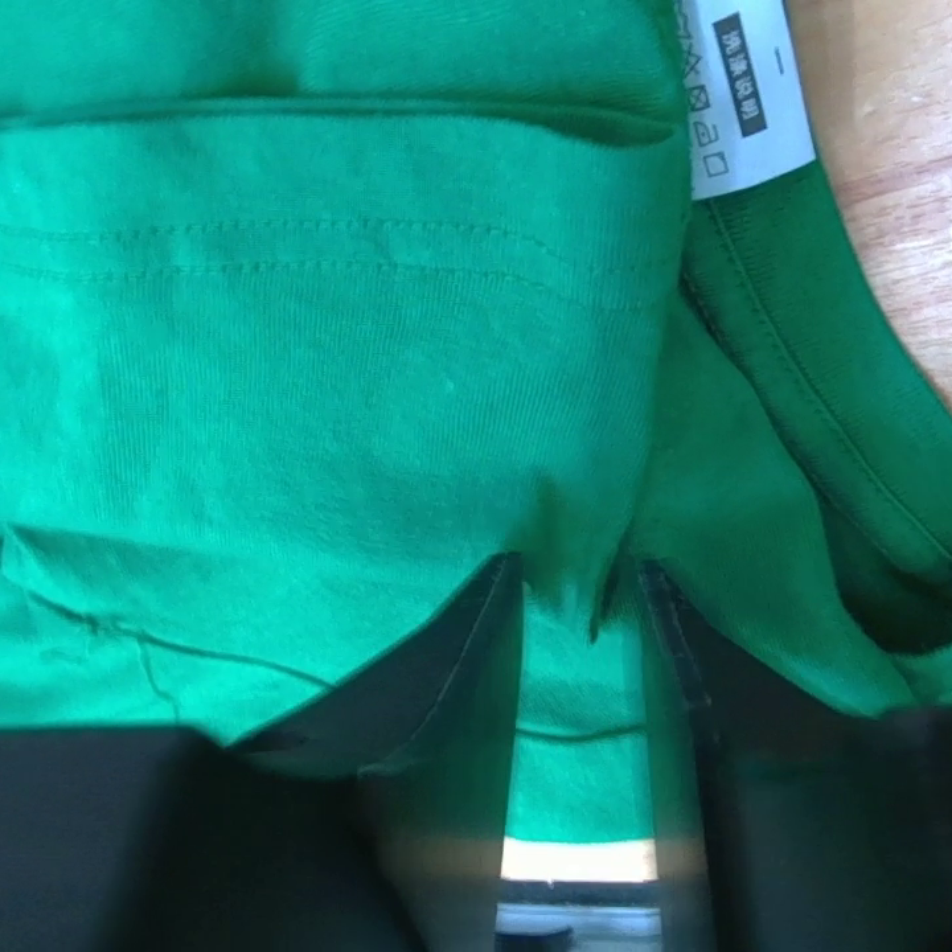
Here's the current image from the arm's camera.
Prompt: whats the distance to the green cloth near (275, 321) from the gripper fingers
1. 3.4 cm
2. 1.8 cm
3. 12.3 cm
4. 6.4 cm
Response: 4

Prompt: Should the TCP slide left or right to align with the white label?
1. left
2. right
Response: 2

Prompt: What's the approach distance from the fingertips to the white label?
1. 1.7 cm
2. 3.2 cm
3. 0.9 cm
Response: 2

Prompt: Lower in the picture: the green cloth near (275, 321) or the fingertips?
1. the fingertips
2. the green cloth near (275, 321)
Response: 1

